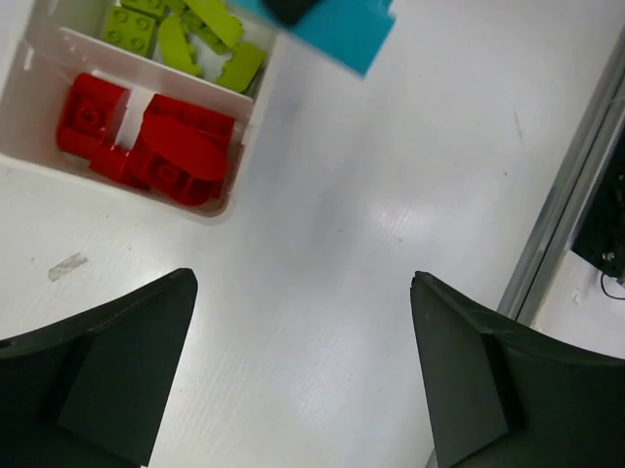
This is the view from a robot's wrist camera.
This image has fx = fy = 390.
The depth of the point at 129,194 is 9 inches.
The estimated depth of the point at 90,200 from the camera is 12 inches.
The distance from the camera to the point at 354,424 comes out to 14 inches.
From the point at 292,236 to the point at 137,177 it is 5 inches.
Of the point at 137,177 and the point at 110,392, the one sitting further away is the point at 137,177.
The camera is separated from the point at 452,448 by 4 inches.
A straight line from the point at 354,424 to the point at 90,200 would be 12 inches long.
